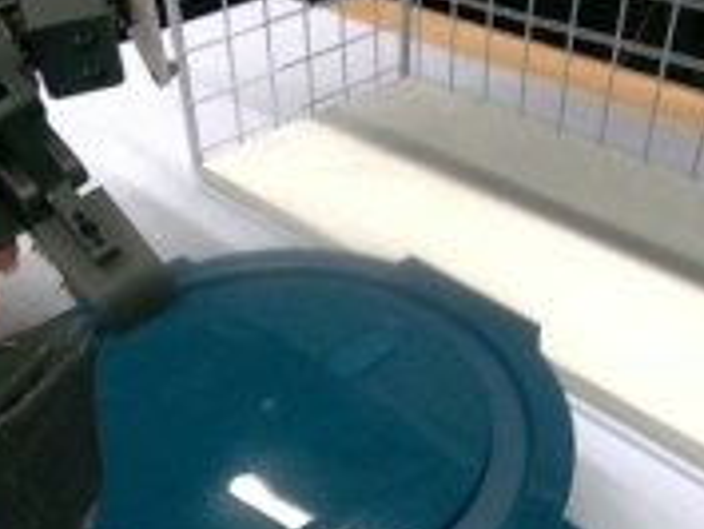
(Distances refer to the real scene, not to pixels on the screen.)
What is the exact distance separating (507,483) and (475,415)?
0.068 feet

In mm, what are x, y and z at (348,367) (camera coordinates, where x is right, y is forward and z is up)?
(-1, 225, -27)

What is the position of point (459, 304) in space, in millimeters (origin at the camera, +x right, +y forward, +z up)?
(31, 248, -12)

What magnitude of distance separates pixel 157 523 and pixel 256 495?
0.073 feet

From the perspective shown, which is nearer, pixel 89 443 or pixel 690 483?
pixel 89 443

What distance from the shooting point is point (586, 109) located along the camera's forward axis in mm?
488

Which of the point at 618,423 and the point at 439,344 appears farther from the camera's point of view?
the point at 618,423

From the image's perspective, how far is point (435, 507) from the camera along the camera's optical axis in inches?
7.34

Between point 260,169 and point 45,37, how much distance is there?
0.153 m

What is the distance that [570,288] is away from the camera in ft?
1.134

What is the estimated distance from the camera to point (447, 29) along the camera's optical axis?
0.604 meters

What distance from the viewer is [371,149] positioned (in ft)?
1.474

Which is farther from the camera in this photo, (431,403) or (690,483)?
(690,483)

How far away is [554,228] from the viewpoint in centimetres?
38.2

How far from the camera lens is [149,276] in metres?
0.247

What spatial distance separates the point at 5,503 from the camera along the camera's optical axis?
7.2 cm

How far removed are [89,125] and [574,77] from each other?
0.950ft

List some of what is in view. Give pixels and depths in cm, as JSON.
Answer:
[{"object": "dark teal lid", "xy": [320, 431], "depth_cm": 20.6}]
